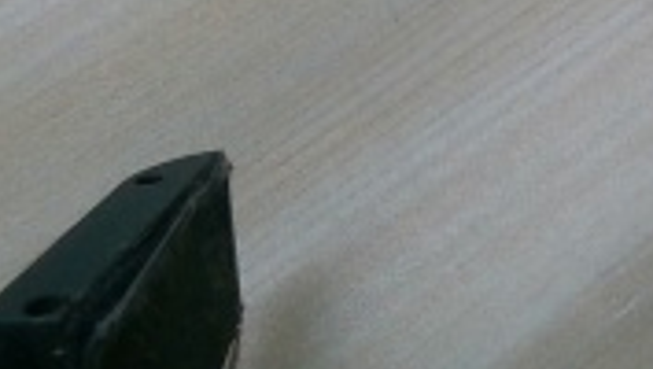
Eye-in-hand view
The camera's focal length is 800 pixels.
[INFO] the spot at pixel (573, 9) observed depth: 13 centimeters
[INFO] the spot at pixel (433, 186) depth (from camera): 12 centimeters
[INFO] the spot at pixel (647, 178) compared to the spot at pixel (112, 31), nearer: the spot at pixel (647, 178)
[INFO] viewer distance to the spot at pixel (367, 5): 14 centimeters
